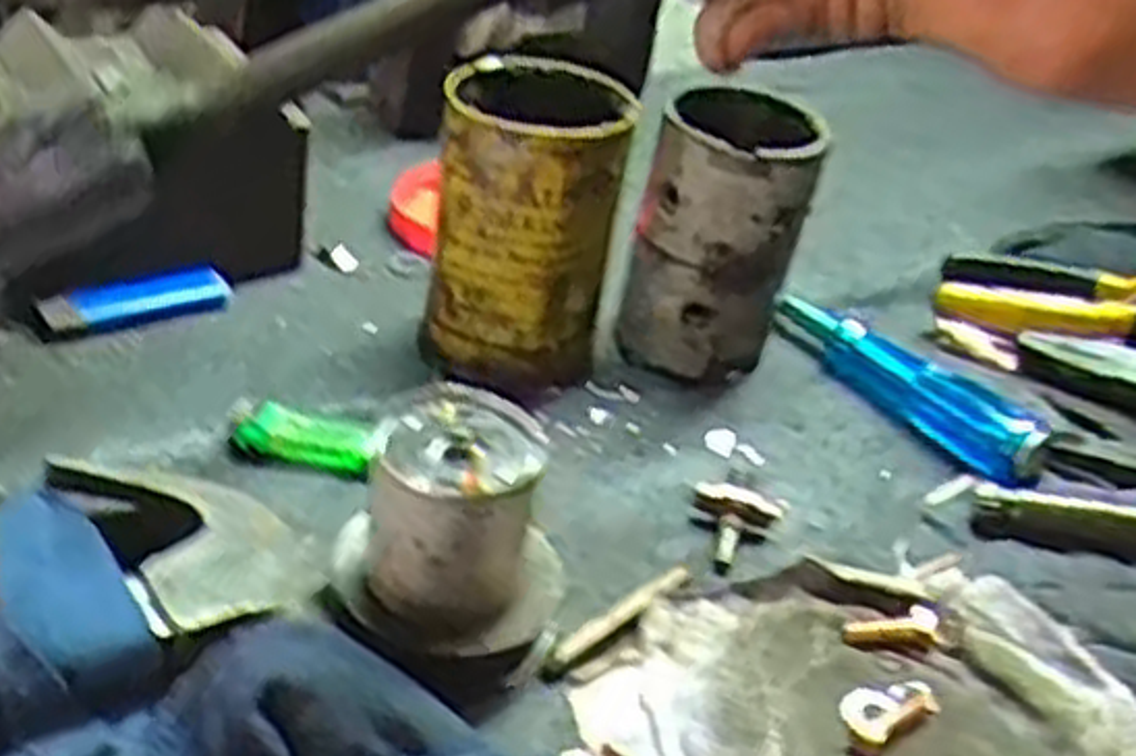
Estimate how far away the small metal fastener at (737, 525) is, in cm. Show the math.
Endpoints: (694, 507), (785, 508)
Real size: about 3.3 cm
Size in the image = sqrt((785 - 694)^2 + (508 - 507)^2) = 91 px
Focal length: about 1370 px
Distance from the camera = focal length * real size / size in the image = 1370 * 3.3 / 91 = 49.7 cm
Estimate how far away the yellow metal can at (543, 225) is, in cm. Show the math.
Endpoints: (550, 60), (486, 386)
Real size: about 13.5 cm
Size in the image = sqrt((550 - 486)^2 + (386 - 60)^2) = 332 px
Distance from the camera = focal length * real size / size in the image = 1370 * 13.5 / 332 = 55.7 cm
